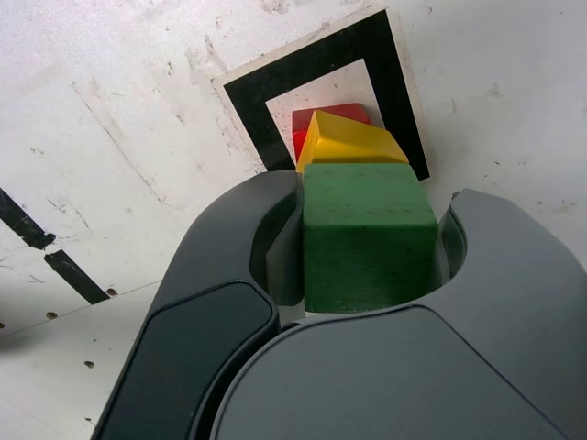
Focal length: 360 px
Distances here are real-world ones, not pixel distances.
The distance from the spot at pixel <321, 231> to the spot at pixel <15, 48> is 209 millimetres.
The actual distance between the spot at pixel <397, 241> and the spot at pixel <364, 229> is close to 10 millimetres.
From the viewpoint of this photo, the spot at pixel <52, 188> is 241 millimetres away.
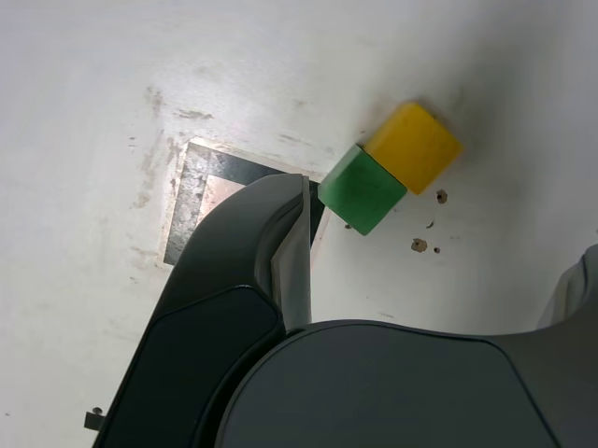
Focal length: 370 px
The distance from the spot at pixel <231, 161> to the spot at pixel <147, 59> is 87 millimetres.
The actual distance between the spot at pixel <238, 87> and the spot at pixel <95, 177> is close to 127 millimetres.
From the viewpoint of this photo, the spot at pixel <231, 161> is 263 millimetres away.
